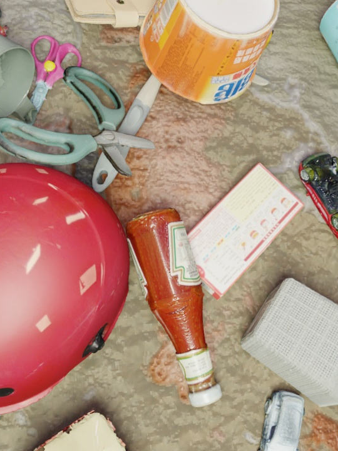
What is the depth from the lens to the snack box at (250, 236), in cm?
66.8
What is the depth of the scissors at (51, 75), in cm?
67.1
